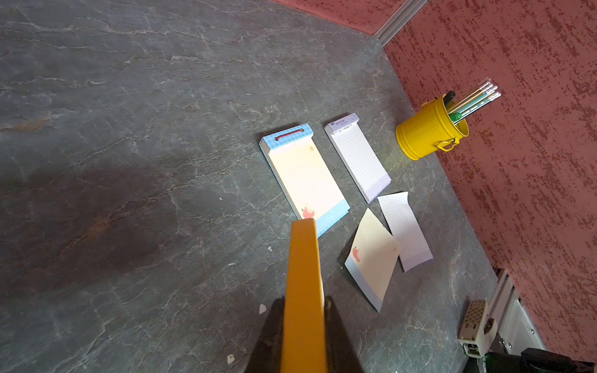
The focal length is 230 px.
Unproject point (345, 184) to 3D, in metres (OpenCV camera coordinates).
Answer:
(0.081, -0.004, 0.393)

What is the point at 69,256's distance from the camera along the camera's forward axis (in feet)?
0.617

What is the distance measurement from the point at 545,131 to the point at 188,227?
29.19 inches

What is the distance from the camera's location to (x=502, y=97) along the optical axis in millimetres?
553

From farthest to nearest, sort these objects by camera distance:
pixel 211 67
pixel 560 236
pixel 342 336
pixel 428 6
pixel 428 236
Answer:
pixel 428 6
pixel 560 236
pixel 428 236
pixel 211 67
pixel 342 336

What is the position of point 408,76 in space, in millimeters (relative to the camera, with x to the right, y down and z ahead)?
(348, -326, 715)

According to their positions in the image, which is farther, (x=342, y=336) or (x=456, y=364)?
(x=456, y=364)

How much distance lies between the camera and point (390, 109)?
57.6cm

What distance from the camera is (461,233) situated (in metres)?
0.560

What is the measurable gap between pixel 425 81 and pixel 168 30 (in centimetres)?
67.6

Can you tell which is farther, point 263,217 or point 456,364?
point 456,364

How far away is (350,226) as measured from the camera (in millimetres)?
368

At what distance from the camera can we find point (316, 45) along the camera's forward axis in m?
0.492

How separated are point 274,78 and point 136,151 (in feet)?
0.777

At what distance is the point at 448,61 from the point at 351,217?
0.560 m

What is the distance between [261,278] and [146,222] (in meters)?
0.128

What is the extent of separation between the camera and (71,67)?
0.759ft

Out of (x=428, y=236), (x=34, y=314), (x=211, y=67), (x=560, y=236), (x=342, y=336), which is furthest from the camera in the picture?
(x=560, y=236)

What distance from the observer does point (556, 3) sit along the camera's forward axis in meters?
0.462

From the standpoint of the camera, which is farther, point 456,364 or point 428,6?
point 428,6

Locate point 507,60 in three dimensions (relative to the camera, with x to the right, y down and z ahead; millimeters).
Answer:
(502, -284, 534)

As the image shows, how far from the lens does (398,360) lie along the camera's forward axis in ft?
1.077

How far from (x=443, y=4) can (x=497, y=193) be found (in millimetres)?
497
